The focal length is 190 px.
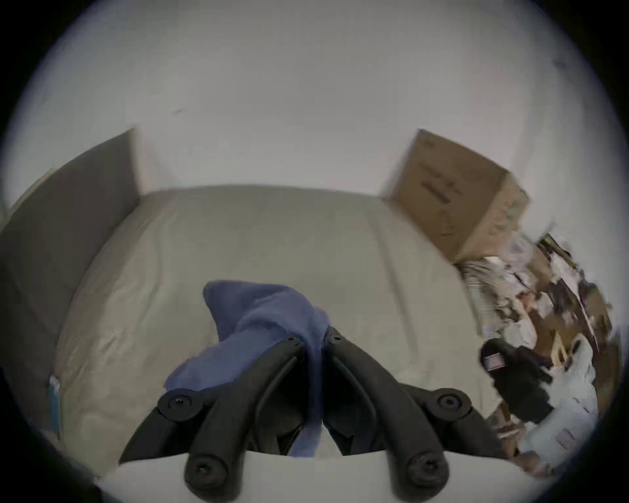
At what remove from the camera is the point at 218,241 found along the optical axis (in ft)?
1.723

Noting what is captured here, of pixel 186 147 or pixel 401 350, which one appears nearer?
pixel 401 350

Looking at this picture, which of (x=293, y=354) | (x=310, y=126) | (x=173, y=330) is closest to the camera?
(x=293, y=354)

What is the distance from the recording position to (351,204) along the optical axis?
2.963 ft

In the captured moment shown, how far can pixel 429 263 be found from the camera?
2.183 ft

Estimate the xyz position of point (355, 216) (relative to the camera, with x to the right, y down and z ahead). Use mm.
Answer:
(182, -161, 816)

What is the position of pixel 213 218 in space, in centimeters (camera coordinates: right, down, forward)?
(-36.9, -12.2, 60.9)

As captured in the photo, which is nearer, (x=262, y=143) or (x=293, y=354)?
(x=293, y=354)

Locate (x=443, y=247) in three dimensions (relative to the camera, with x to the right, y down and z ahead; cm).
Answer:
(62.4, -2.2, 76.5)

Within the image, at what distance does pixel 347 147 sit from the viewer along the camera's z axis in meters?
0.861

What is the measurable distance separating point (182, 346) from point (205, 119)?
34.41 inches

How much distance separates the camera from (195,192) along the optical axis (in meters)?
0.745

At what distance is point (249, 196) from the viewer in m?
0.774

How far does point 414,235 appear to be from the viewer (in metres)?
0.809

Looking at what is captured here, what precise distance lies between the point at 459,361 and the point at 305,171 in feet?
3.314

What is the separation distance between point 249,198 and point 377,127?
0.748 m

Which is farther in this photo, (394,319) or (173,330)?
(394,319)

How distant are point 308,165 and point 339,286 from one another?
673 millimetres

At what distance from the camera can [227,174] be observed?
0.812 m

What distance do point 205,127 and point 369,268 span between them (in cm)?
90.6

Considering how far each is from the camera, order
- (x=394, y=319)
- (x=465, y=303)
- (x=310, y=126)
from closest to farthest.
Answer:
(x=394, y=319)
(x=465, y=303)
(x=310, y=126)

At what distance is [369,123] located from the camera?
30.83 inches

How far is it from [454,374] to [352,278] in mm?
402
